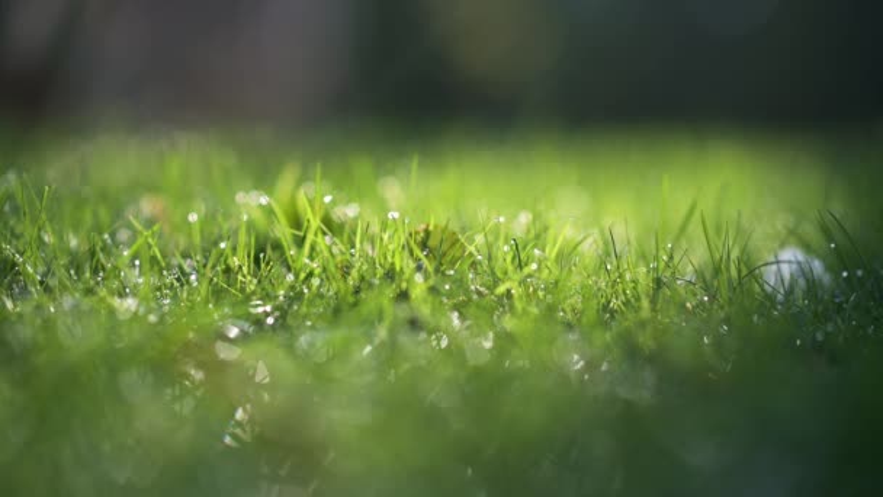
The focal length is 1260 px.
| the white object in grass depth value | 76.5 cm. |
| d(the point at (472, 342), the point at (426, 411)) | 6.9 cm. |
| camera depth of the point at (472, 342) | 66.3 cm. |
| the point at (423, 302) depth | 69.1 cm. |
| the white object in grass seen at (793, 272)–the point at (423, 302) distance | 23.6 cm. |
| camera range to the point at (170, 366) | 64.3 cm. |
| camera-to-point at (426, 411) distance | 60.5 cm. |
